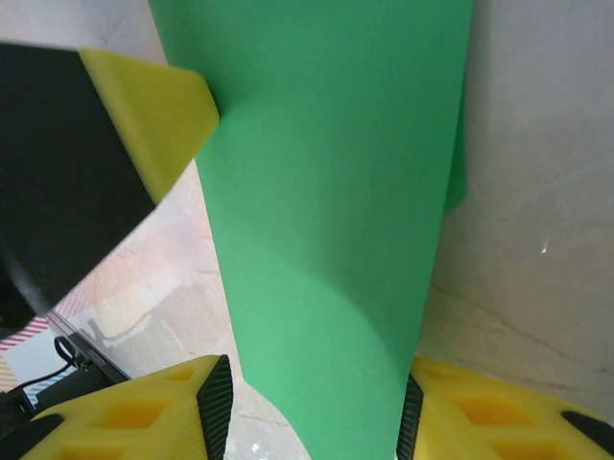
Query: what in-plane offset gets the end effector aligned with the green paper near x=324, y=162 in the wrist cam view
A) 0 cm to the right and 5 cm up
B) 0 cm to the right and 5 cm down
Result: A
Query: Is the green paper near x=324, y=162 still farther away than 5.6 cm along the line the tool tip is pointing?
A) Yes
B) No
Result: B
